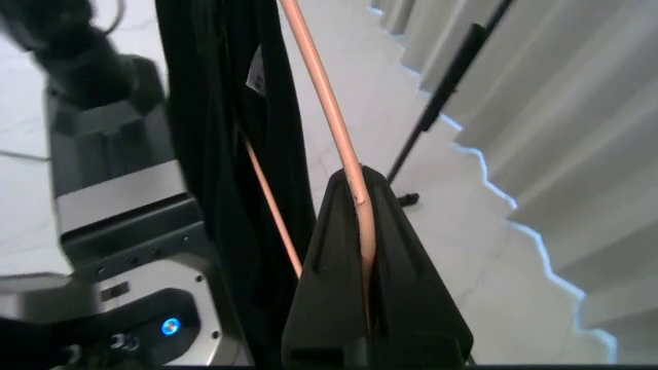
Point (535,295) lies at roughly 114.1cm from the camera.
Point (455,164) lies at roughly 140.7cm from the camera.
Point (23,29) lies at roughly 33.4cm from the camera.
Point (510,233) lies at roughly 126.2cm from the camera.
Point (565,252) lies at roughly 112.7cm from the camera.
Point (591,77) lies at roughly 95.2cm from the camera.
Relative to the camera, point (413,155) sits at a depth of 140.4cm.
